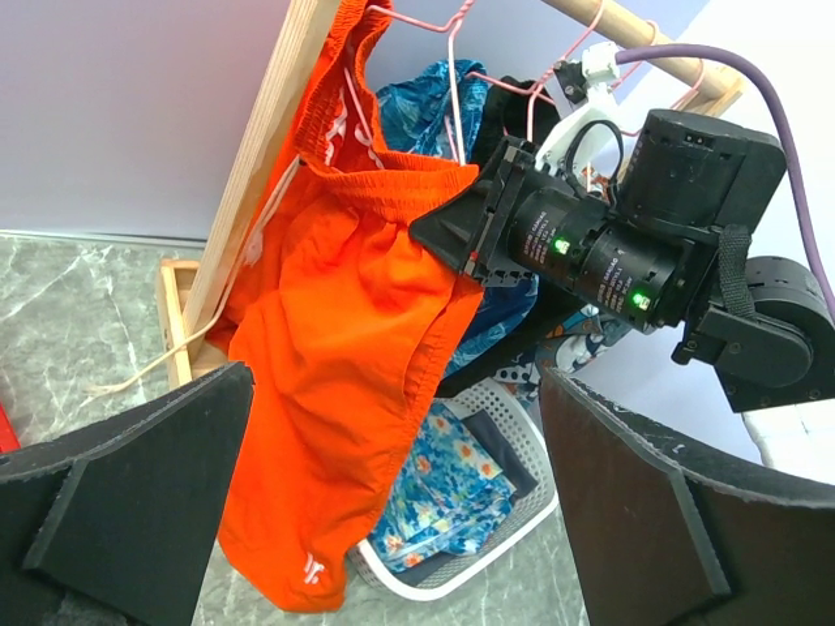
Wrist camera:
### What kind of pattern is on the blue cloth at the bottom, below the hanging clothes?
It has a floral pattern with light and orange-yellow flowers.

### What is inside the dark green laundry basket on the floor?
The basket is white; it holds folded cloth.

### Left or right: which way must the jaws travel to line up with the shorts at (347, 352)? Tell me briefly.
Hmm, left.

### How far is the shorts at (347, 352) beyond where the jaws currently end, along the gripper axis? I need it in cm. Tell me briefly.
Still 17.6 centimeters.

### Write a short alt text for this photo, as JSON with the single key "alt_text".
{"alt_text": "A black robot gripper holding the waistband of orange shorts beside a wooden clothes rack with pink hangers"}

